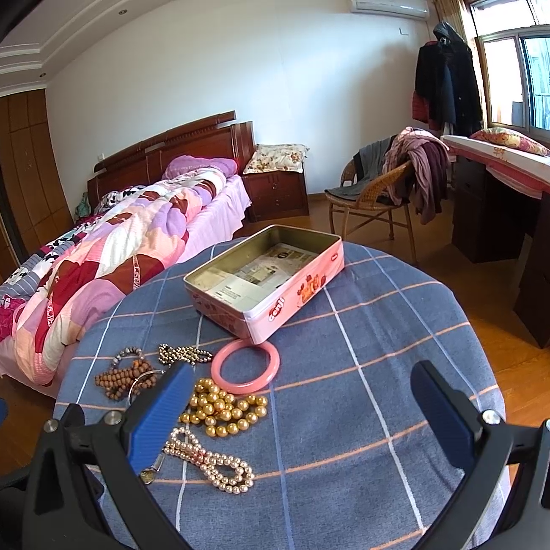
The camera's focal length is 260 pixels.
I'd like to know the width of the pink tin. about 219 mm
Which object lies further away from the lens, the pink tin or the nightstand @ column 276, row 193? the nightstand
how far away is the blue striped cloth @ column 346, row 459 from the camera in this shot about 173 mm
